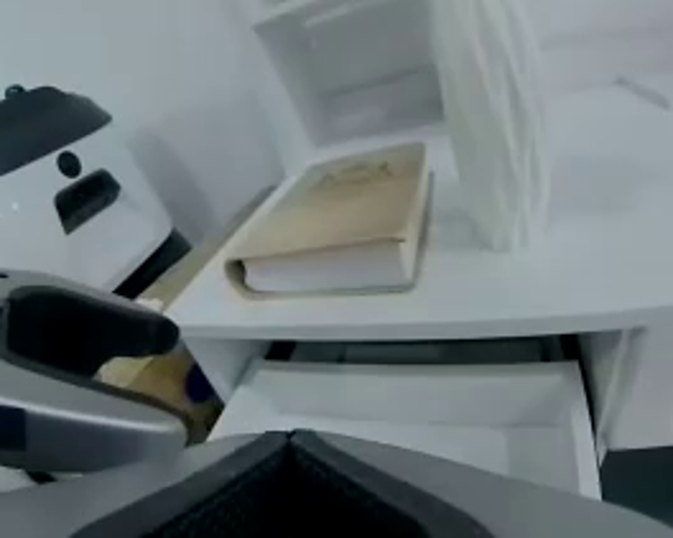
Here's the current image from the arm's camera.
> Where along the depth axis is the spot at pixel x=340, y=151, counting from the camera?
That's 63.8 cm.
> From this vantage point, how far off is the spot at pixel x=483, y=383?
Looks like 34.9 cm.
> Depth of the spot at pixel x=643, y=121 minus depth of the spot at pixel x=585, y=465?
Around 16.5 cm deeper.
